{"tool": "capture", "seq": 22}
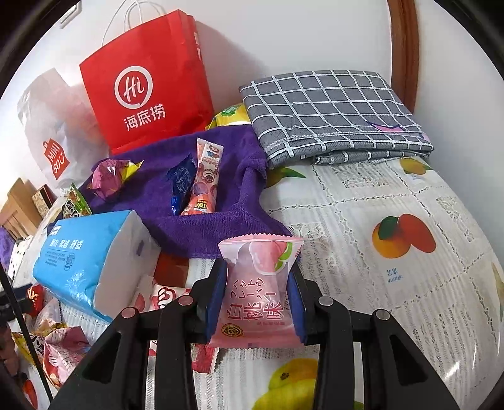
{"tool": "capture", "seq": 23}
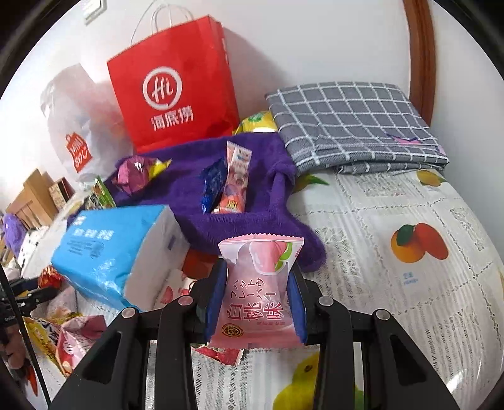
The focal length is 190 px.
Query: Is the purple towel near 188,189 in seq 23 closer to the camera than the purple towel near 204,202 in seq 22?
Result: no
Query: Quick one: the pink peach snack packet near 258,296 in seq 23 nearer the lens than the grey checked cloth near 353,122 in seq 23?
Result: yes
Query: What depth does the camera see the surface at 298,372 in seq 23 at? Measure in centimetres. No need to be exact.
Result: around 9 centimetres
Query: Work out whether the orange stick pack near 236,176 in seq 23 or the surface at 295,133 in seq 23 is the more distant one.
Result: the surface at 295,133 in seq 23
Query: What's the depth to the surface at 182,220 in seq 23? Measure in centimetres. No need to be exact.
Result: around 17 centimetres
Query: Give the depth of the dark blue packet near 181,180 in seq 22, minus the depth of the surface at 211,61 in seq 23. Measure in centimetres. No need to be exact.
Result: -6 centimetres
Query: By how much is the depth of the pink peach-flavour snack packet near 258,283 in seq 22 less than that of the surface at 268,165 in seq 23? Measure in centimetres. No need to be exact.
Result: 16 centimetres
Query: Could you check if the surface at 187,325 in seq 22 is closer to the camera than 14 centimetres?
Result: yes
